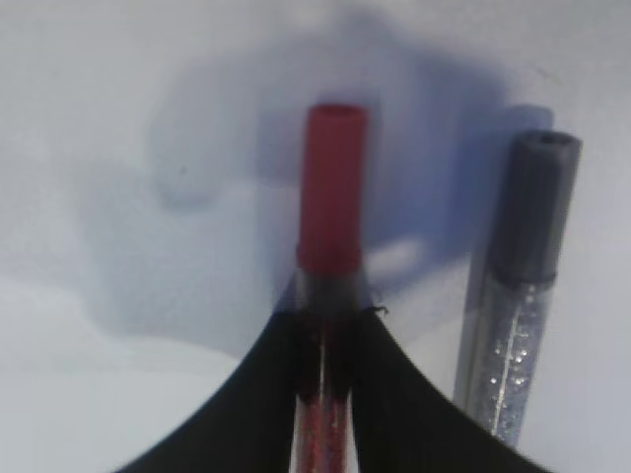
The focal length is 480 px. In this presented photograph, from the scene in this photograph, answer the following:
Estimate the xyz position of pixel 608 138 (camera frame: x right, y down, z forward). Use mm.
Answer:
(63, -18, 105)

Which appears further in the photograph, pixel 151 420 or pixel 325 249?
pixel 151 420

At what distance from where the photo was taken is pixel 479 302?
12.0 cm

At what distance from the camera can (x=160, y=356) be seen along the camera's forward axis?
12.1 centimetres

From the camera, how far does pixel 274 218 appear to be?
107mm

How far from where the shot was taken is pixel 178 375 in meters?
0.12

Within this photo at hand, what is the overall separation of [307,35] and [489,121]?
4.1 centimetres

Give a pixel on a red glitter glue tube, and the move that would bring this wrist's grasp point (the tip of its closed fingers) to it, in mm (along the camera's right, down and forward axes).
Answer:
(332,187), offset (1, -38, -22)

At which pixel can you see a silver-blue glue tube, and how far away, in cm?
(517, 285), 10.8 cm

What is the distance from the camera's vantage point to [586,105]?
101 millimetres

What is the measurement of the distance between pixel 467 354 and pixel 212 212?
76 millimetres

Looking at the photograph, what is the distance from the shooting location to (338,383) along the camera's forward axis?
113 millimetres

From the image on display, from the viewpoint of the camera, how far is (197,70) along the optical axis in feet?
0.30

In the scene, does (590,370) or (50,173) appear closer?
(50,173)

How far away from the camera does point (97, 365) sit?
0.12 m

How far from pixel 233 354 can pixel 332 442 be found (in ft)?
0.11

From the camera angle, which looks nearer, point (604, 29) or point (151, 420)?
point (604, 29)

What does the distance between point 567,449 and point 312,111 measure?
133 mm

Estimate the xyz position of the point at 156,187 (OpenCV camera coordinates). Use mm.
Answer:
(-33, -7, 101)
